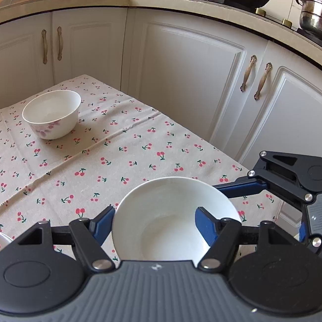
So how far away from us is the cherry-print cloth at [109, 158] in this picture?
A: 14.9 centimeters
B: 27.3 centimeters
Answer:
B: 27.3 centimeters
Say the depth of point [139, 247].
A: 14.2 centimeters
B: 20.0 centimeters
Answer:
A: 14.2 centimeters
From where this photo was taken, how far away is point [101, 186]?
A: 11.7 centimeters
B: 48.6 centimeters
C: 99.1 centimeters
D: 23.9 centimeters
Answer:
D: 23.9 centimeters
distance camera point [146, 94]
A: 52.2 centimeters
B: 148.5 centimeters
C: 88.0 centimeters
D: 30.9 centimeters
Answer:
C: 88.0 centimeters
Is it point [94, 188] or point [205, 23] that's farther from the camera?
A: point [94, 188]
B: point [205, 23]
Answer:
B: point [205, 23]
